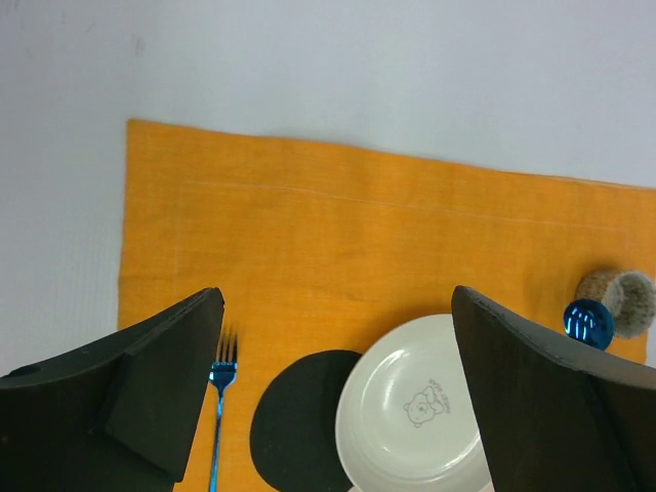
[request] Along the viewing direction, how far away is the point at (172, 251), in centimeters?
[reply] Close to 33.7 centimeters.
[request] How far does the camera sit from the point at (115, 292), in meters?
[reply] Its depth is about 0.331 meters.
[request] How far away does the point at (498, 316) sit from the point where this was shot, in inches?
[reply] The camera is 4.3 inches from the point at (498, 316).
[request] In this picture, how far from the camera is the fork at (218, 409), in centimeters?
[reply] Close to 35.3 centimeters.
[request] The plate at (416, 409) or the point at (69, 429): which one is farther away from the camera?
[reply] The farther one is the plate at (416, 409).
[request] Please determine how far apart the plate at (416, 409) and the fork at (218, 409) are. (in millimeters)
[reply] About 190 millimeters apart.
